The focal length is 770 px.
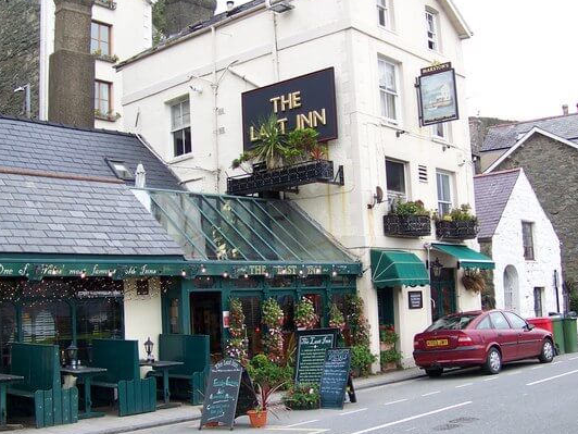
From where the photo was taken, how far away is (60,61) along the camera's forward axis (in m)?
23.1

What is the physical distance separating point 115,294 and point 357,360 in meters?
6.67

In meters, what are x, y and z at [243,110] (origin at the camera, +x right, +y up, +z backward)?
(-1.29, 3.05, -21.91)

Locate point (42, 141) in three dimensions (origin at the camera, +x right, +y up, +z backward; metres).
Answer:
(-6.49, 1.98, -20.04)

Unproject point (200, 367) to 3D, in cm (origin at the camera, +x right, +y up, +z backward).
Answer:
(-174, -294, -1502)

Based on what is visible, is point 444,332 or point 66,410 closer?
point 66,410

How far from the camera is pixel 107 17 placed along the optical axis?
3796cm

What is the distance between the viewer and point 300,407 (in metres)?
14.1

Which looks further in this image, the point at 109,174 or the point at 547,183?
the point at 547,183

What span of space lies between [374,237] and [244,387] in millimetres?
8737

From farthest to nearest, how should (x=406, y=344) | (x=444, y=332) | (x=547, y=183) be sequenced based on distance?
1. (x=547, y=183)
2. (x=406, y=344)
3. (x=444, y=332)

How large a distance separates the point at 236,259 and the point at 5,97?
2334cm

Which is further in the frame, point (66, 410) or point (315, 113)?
point (315, 113)

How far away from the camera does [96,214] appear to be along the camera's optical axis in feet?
51.4

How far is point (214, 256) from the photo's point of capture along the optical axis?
16.8 meters

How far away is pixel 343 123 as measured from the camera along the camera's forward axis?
20.6m

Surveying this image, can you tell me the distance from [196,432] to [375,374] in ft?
27.9

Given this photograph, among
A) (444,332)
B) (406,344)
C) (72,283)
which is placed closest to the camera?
(72,283)

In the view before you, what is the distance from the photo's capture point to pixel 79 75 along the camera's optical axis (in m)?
23.5

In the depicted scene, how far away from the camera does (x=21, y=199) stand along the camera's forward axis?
14.8 metres

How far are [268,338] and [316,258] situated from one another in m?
2.84

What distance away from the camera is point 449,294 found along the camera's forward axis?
2423cm

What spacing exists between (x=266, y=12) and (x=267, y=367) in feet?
35.0
